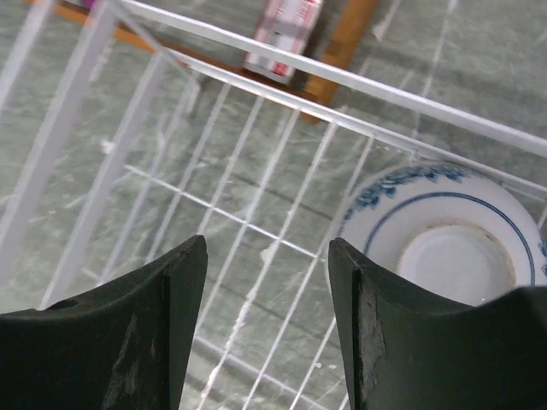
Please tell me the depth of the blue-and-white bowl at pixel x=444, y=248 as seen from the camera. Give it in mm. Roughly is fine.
144 millimeters
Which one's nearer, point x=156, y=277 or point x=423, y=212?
point x=156, y=277
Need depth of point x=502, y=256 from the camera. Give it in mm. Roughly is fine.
140 millimeters
